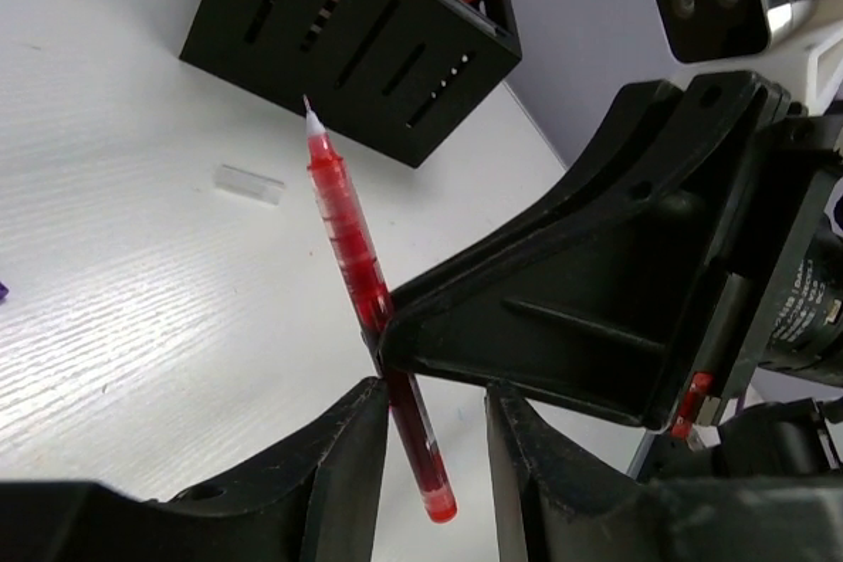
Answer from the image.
Q1. For alignment with the red pen at (338, 203), is a rightward move of the end effector required?
A1. No

Q2. Along the tool's pointing axis, how far past the tip is the red pen at (338, 203)?
A2. 0.024 m

